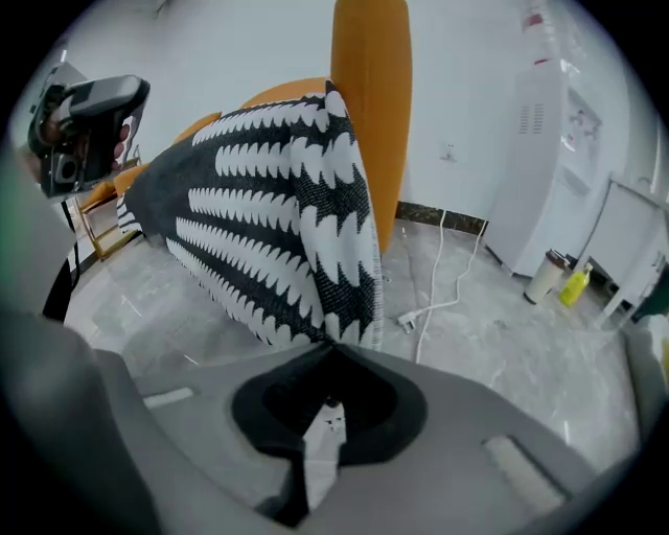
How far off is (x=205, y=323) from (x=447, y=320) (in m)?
0.572

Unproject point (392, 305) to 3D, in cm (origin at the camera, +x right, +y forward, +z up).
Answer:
(14.3, 37.0, -9.5)

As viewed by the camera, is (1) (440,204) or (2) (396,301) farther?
(1) (440,204)

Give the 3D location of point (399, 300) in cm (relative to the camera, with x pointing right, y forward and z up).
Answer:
(16.8, 38.4, -8.6)

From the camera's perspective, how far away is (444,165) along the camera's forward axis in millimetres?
651

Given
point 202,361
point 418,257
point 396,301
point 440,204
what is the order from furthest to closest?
point 440,204, point 418,257, point 396,301, point 202,361

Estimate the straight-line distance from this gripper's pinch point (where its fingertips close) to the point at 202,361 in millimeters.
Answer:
299

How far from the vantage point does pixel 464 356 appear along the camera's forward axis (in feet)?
0.804

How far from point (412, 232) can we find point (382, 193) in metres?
0.678

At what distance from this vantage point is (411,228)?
0.814 metres

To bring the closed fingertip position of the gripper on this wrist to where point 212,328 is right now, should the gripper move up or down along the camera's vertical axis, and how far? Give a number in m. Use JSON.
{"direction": "down", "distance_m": 0.081}

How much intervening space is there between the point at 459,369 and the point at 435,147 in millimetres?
947

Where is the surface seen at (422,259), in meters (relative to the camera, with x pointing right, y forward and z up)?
(0.335, 0.551, 0.029)

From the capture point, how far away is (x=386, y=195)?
0.195 meters

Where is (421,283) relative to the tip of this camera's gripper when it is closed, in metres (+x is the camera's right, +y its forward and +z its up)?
(0.270, 0.331, 0.003)

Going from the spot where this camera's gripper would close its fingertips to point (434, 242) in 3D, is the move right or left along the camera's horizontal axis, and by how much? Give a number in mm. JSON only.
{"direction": "right", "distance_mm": 484}

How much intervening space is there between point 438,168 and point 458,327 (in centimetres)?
81.3

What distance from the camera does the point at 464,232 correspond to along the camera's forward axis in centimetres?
81.2

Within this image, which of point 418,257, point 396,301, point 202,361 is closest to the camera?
point 202,361

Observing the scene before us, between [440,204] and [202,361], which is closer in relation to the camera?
[202,361]

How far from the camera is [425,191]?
0.770m

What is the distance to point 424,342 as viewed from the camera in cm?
28.5

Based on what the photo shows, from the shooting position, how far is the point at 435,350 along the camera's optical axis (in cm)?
26.7

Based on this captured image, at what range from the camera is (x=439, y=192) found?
748 mm

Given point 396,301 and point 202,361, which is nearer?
point 202,361

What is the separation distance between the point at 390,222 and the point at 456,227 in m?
0.915

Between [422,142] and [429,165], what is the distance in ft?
0.413
